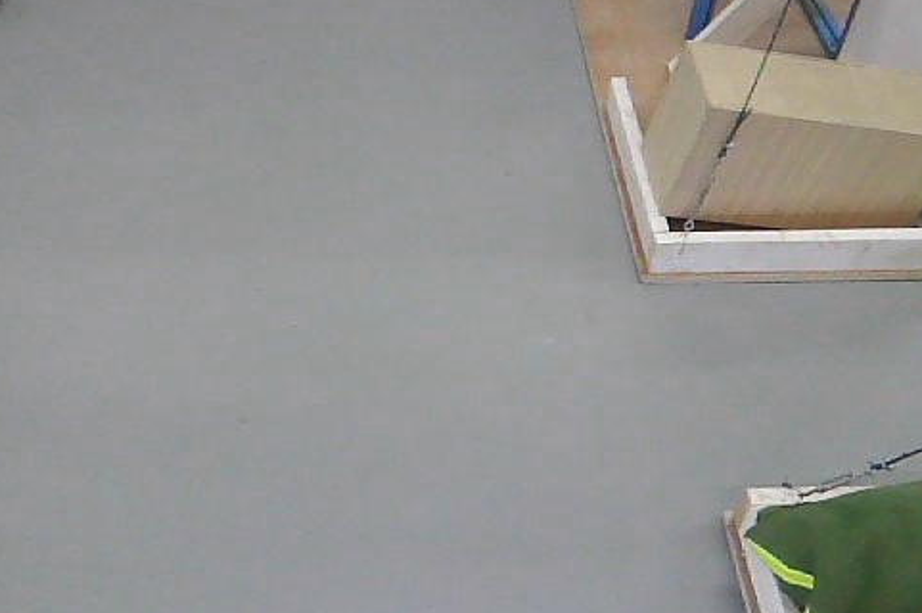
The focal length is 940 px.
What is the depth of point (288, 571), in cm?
142.0
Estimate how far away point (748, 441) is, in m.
1.578
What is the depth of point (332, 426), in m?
1.585
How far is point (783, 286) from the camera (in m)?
1.787
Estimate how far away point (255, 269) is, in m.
1.840
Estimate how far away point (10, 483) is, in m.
1.556
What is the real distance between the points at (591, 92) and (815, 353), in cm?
86.1
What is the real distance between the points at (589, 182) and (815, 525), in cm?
96.1
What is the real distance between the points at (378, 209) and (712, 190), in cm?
65.7
